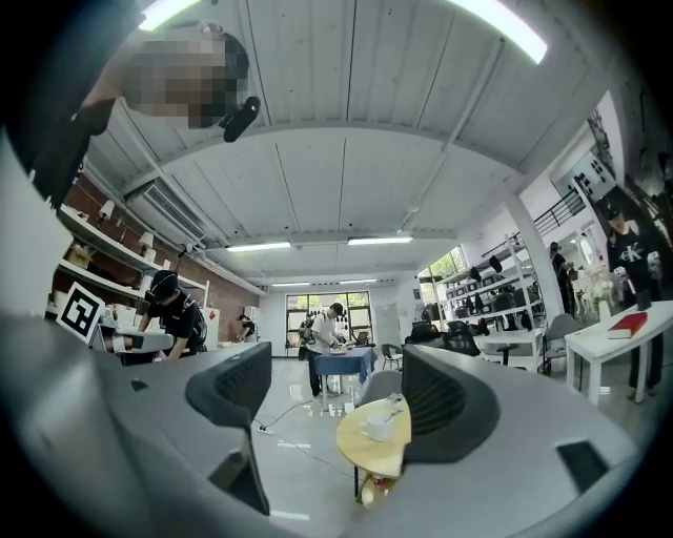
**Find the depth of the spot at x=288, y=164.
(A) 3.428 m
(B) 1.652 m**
B

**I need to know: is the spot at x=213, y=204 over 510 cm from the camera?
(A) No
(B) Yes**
A

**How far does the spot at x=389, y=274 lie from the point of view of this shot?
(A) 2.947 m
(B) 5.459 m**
B

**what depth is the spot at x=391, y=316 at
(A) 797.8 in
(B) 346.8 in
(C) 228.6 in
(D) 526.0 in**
C

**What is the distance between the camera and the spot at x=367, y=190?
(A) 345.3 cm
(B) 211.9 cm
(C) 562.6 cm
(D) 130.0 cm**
B

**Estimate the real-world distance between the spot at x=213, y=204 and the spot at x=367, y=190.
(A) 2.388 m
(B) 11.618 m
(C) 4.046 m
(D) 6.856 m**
A

